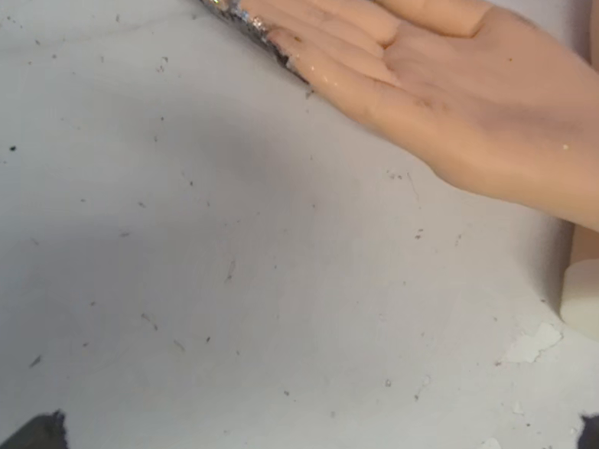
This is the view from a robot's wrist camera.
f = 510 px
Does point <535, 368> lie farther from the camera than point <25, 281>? yes
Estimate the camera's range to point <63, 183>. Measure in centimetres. approximately 16.0 cm
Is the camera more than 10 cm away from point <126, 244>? yes
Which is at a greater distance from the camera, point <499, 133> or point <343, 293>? point <343, 293>
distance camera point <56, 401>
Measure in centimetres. approximately 15.6 cm
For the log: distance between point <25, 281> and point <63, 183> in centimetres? approximately 2.8 cm
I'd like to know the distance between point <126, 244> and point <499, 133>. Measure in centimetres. approximately 12.3 cm
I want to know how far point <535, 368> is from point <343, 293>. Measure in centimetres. approximately 9.7 cm
